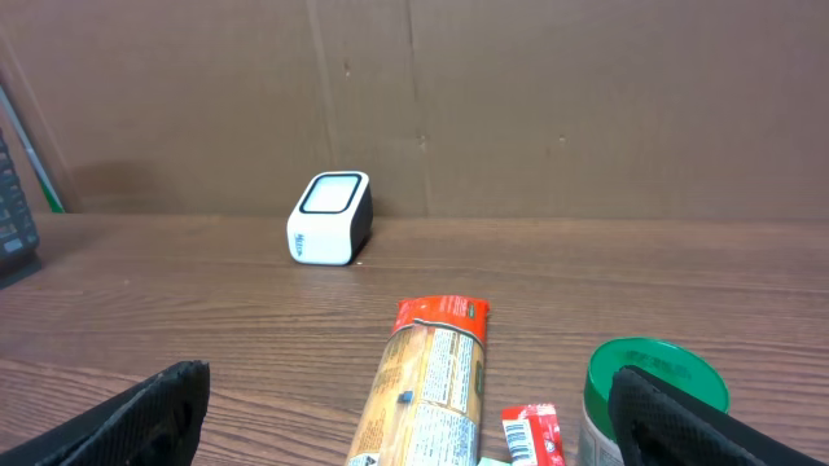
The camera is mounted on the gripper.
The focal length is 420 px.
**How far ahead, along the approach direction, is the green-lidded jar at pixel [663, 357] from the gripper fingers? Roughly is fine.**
Around 4 inches

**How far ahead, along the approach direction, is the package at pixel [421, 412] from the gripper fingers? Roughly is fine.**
Around 5 inches

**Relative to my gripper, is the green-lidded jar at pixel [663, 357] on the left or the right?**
Right

